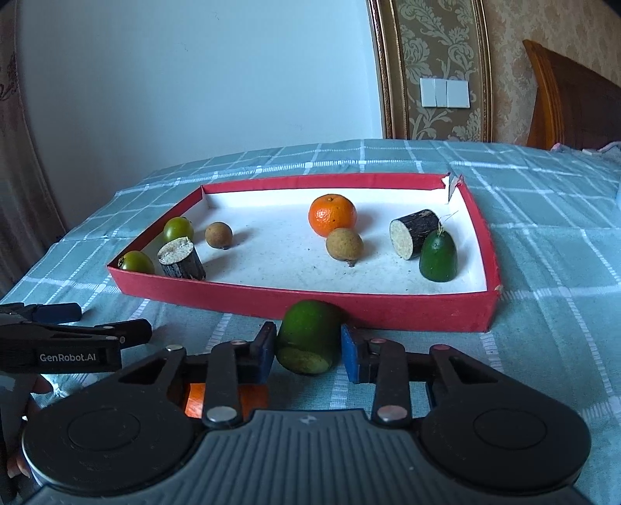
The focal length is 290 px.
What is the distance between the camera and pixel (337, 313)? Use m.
0.162 m
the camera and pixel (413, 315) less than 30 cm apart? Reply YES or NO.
YES
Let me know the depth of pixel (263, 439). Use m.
0.048 m
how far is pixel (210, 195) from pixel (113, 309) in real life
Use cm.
19.9 cm
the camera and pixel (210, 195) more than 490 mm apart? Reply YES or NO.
NO
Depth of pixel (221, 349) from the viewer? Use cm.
8.7 cm
